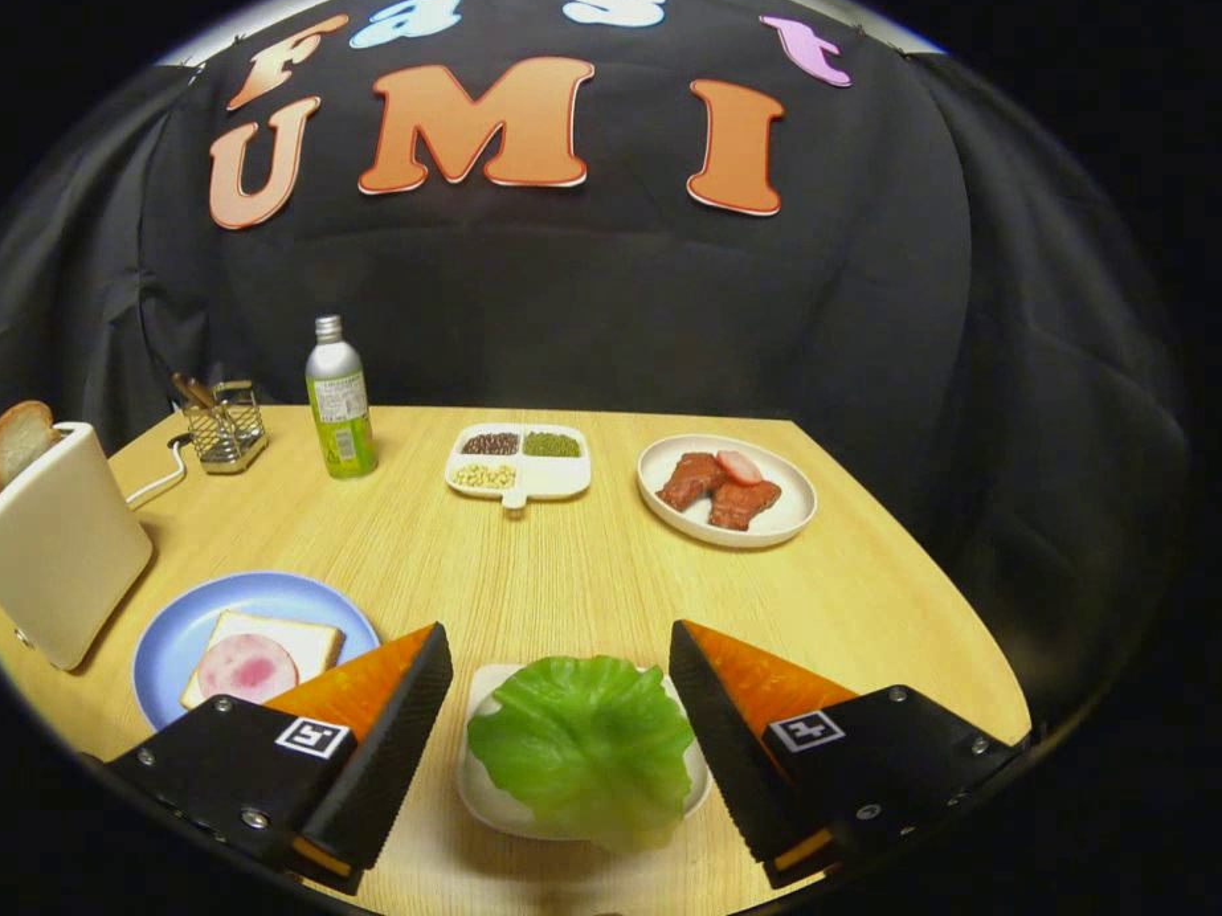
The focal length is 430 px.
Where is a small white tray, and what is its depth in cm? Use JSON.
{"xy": [551, 477], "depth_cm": 46.2}
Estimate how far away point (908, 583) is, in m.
0.31
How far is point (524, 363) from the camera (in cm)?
69.5
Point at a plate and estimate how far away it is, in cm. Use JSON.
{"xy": [262, 593], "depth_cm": 26.3}
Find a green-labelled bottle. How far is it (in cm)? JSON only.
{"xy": [332, 362], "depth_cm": 39.4}
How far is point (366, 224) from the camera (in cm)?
56.5
